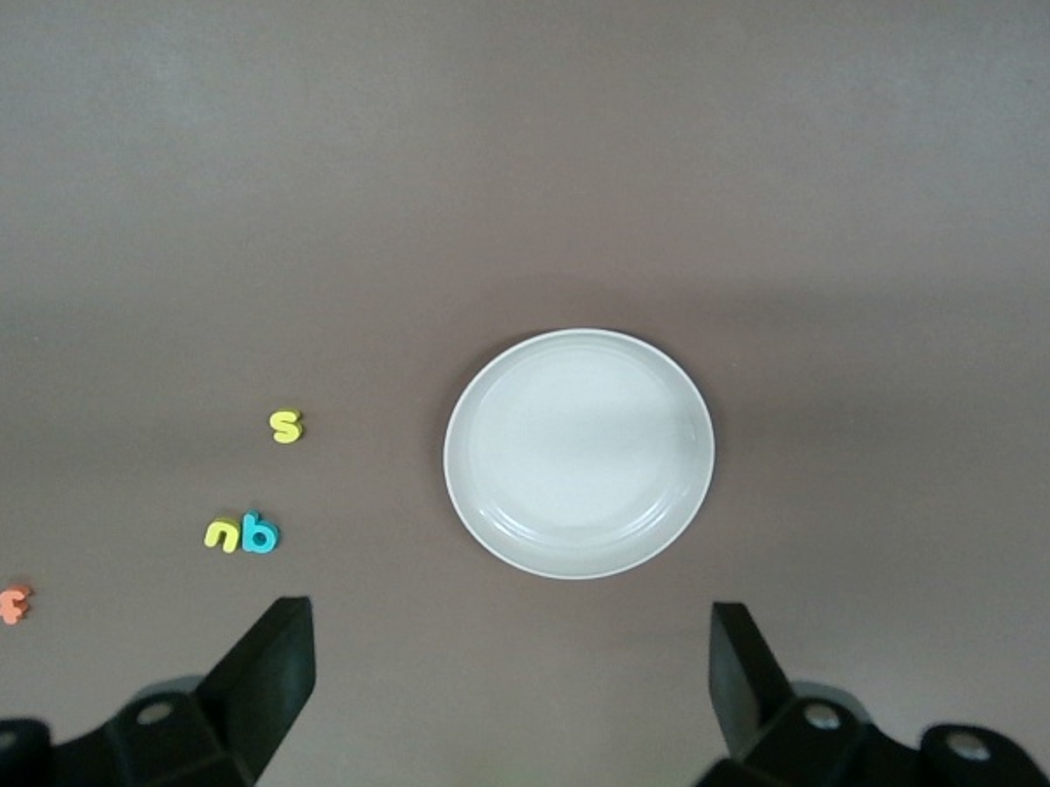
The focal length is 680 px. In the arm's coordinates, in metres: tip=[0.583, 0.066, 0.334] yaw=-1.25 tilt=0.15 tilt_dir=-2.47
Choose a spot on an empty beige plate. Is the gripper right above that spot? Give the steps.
Empty beige plate: at (581, 454)
Spot straight below the gripper: (519, 342)
Offset right in the image ≈ 0.045 m
Offset up in the image ≈ -0.091 m
Image right, in the arm's axes = (cos(yaw), sin(yaw)) = (cos(-1.25), sin(-1.25)) = (0.315, -0.949)
Image up, in the arm's axes = (-sin(yaw), cos(yaw)) = (0.949, 0.315)
Move = offset right × image right + offset up × image up = 0.045 × (0.315, -0.949) + (-0.091) × (0.949, 0.315) = (-0.072, -0.071) m
New position = tip + move = (0.583, 0.066) + (-0.072, -0.071) = (0.511, -0.005) m
Length of the move = √((-0.072)² + (-0.071)²) = 0.101 m
Lined up (within 0.02 m)? 0.101 ≥ 0.02, so no
